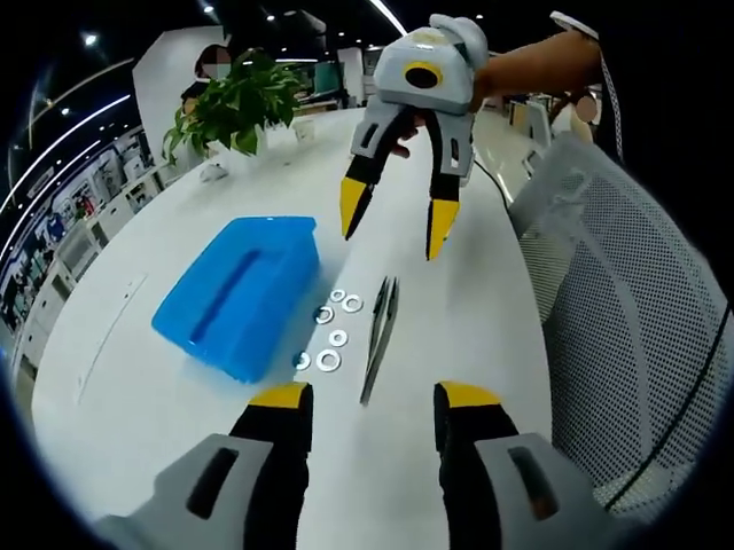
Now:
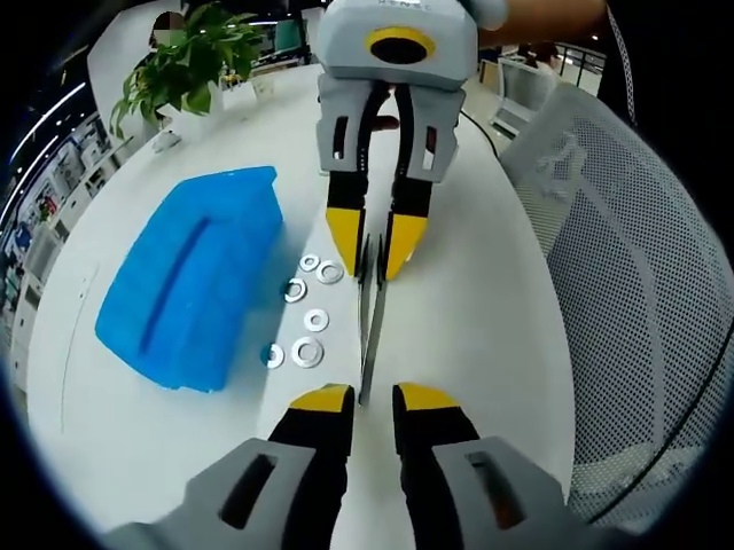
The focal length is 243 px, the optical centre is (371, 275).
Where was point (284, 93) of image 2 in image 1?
[324, 140]
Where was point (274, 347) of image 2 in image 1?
[303, 355]
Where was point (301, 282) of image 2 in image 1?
[329, 309]
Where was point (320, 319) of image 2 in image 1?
[341, 337]
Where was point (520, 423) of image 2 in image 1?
hidden
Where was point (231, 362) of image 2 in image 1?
[267, 363]
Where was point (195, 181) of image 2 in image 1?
[248, 220]
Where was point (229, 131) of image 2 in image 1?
[274, 173]
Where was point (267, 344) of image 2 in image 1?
[298, 352]
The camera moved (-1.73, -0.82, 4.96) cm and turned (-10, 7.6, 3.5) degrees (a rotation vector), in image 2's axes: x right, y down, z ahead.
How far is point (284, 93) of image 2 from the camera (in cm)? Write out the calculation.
In image 1: (324, 140)
Lens distortion: too large to triangulate
Depth by eye ≈ 52.4 cm
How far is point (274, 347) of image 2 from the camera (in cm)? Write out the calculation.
In image 1: (303, 355)
Lens distortion: too large to triangulate
Depth by eye ≈ 13.9 cm
